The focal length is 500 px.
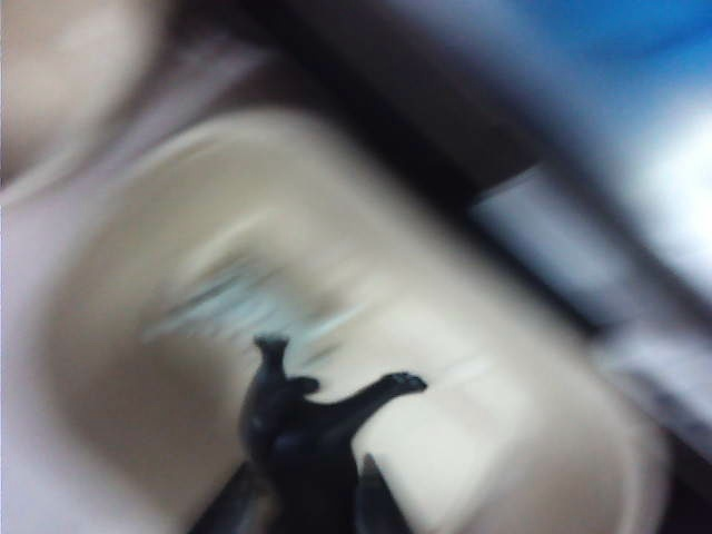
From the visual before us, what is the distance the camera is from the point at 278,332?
19.1 centimetres

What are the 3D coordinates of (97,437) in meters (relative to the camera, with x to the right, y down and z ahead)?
(-0.097, 0.063, 0.186)

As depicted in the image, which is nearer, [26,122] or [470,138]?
[470,138]

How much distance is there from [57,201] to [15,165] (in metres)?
0.03

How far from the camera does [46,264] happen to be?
19.0cm

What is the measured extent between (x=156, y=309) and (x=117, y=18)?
3.92 inches

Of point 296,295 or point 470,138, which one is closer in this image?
point 470,138

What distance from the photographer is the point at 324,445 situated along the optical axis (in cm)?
9.6

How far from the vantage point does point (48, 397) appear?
0.611 ft

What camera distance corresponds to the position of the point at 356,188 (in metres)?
0.16

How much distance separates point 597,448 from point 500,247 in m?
0.07

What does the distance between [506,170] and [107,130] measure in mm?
133

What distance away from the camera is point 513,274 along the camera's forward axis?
16.6cm

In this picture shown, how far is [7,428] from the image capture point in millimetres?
184

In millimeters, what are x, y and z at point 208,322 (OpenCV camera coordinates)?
(-58, 21, 191)

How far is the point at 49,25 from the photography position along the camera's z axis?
19.4 cm
